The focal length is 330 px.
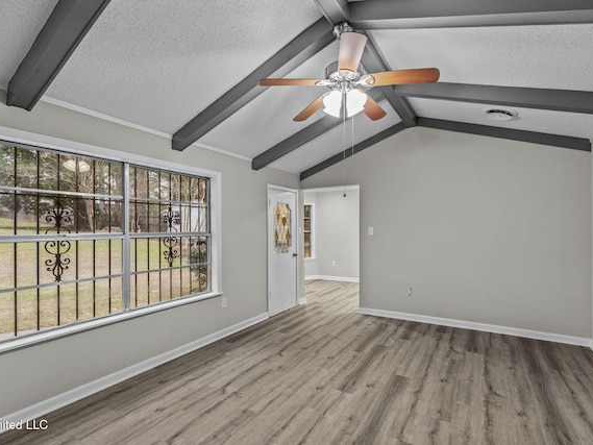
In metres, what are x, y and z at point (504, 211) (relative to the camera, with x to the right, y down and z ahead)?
(2.67, -0.15, 4.35)

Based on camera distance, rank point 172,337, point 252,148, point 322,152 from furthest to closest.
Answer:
point 322,152 > point 252,148 > point 172,337

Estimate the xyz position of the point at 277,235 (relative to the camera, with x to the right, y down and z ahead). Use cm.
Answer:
(-31, 20, 536)

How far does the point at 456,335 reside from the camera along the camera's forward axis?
14.1 ft

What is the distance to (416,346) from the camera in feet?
12.7

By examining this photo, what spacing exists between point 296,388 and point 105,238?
84.3 inches

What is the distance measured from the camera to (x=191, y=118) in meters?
3.31

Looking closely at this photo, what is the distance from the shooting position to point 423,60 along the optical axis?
2.85 meters

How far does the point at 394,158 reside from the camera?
507 cm

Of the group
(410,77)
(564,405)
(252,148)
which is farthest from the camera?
(252,148)

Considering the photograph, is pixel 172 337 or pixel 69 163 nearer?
pixel 69 163

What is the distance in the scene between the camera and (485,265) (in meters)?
4.46

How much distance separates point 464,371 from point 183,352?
284 centimetres

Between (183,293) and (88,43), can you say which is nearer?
(88,43)

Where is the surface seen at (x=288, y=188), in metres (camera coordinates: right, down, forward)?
(-0.14, -0.57, 5.54)

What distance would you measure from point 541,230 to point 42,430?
5275 millimetres

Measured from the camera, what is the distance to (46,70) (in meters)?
2.07

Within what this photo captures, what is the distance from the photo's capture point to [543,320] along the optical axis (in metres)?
4.17

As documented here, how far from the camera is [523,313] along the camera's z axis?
4272 millimetres

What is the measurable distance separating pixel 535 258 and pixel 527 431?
100.0 inches

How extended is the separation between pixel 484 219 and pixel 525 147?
3.27 feet

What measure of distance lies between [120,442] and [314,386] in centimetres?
150
